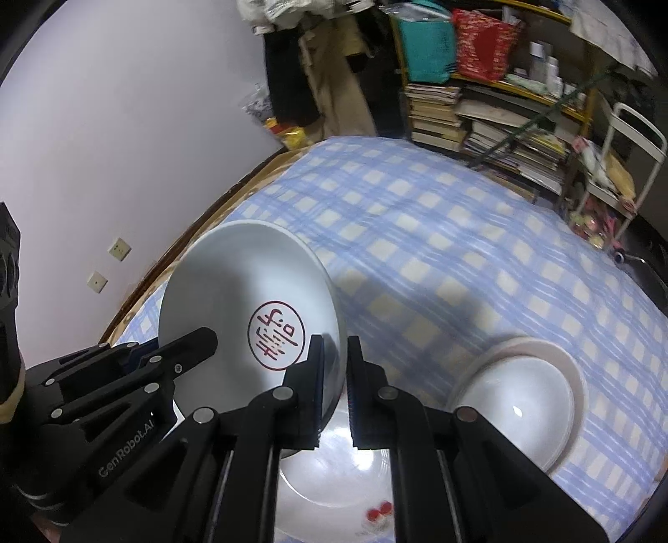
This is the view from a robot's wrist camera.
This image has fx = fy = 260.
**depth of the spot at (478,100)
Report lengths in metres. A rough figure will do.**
0.66 metres

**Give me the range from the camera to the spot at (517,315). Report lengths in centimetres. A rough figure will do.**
23 centimetres

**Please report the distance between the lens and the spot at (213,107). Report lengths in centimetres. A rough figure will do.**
84 centimetres

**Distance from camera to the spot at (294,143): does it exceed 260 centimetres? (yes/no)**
No

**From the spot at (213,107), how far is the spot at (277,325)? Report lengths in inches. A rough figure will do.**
45 inches

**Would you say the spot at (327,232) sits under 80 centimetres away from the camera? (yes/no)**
Yes

